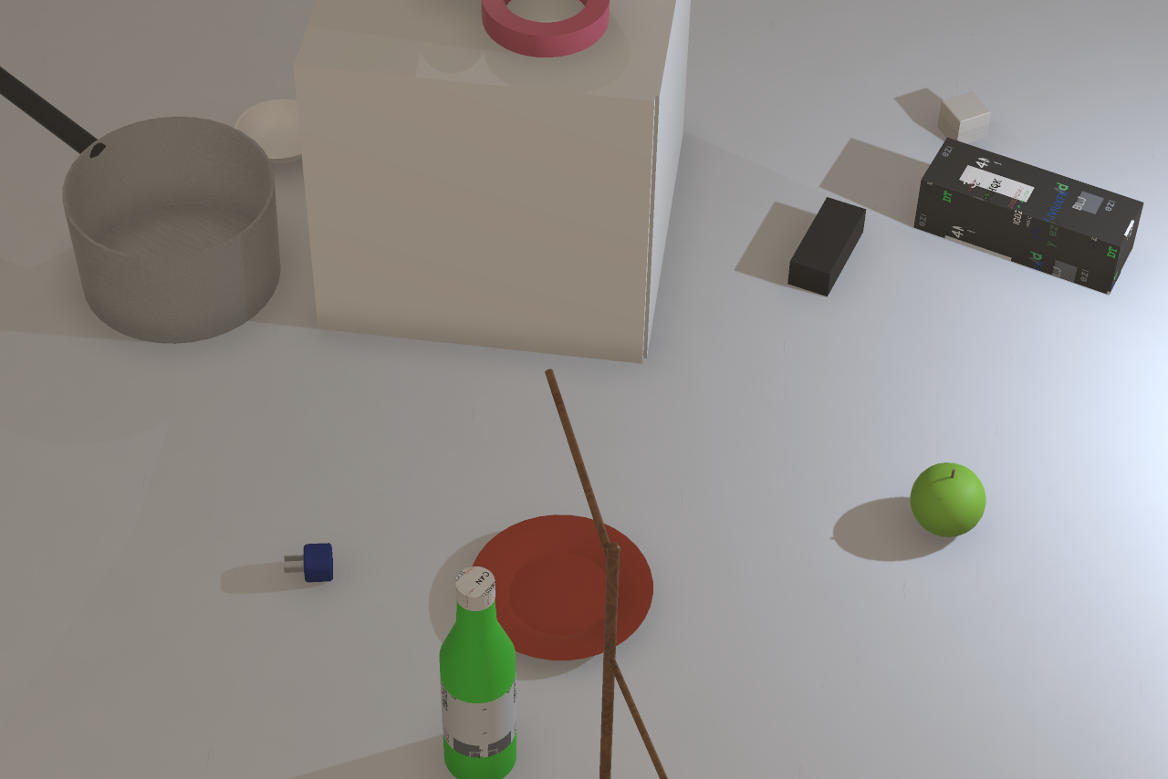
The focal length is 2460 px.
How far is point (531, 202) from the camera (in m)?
2.21
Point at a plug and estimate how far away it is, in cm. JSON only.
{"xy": [314, 563], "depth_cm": 213.6}
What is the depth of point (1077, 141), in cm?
256.4
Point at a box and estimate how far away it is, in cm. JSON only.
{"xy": [1027, 215], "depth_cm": 239.0}
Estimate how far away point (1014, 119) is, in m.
2.59
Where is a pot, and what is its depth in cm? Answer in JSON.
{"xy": [166, 214], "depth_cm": 246.3}
